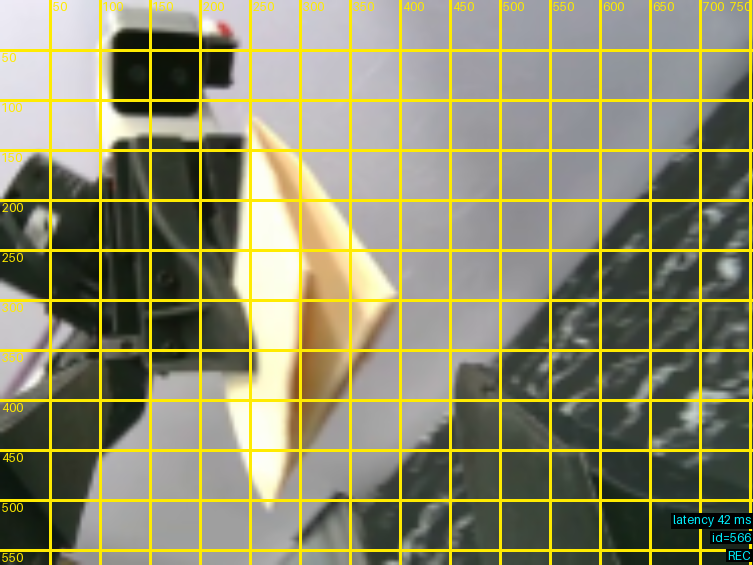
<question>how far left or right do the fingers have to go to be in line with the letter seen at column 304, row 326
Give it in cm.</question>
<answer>right by 0.6</answer>
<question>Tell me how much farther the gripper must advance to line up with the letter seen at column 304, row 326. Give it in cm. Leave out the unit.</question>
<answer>2.0</answer>
